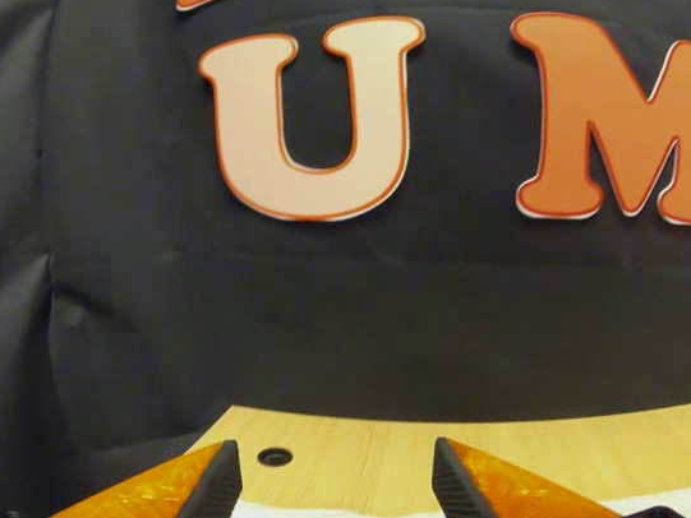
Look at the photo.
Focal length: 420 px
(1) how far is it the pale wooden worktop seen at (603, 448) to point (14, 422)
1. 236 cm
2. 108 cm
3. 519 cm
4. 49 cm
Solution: 2
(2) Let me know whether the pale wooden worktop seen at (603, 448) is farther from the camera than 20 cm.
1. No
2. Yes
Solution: 2
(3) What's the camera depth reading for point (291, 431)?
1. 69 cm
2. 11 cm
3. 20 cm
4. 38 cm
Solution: 1
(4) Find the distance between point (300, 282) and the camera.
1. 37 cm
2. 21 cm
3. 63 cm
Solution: 3
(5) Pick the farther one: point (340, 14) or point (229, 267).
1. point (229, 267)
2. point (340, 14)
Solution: 1
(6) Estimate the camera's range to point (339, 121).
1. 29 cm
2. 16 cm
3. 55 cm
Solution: 3
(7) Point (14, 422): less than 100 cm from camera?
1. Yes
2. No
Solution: 1
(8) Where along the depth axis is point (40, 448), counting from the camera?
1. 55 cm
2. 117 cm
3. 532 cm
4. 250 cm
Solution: 1
